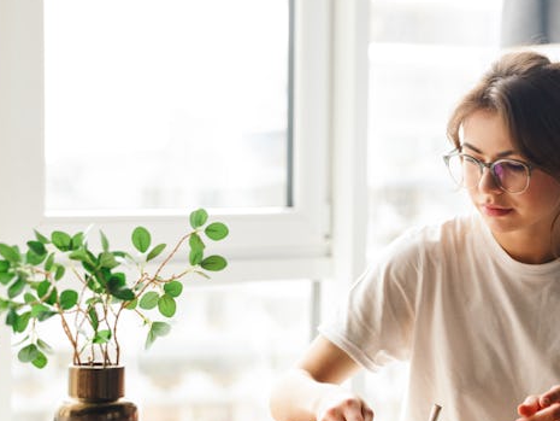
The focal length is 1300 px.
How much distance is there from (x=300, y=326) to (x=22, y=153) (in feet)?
2.69

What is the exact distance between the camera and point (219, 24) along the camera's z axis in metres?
2.84

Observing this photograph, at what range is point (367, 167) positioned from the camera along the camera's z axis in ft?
9.77

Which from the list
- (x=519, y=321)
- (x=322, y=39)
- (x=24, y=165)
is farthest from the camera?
(x=322, y=39)

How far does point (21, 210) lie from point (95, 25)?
429mm

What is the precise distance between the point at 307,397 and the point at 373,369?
0.93 ft

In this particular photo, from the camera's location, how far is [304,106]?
9.53 ft

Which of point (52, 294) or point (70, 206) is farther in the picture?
point (70, 206)

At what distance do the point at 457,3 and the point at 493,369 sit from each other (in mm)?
1290

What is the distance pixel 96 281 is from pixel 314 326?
1.59m

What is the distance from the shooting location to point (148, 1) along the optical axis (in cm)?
273

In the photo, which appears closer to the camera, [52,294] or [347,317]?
[52,294]

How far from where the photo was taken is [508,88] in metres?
1.99

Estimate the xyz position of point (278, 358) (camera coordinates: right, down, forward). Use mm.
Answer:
(-3, 335, 2939)

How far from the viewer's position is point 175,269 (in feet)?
8.66

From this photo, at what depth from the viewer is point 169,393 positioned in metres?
2.78

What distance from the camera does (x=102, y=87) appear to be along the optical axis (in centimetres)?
266

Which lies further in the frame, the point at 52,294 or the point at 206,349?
the point at 206,349

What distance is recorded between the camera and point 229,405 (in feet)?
9.44

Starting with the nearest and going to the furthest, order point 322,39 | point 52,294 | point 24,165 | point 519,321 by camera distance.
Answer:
1. point 52,294
2. point 519,321
3. point 24,165
4. point 322,39

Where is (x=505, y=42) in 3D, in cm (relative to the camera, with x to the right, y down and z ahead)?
(52, -39, 298)

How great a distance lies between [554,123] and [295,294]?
109cm

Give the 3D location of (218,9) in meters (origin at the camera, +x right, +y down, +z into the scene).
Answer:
(-0.13, -0.43, 2.83)
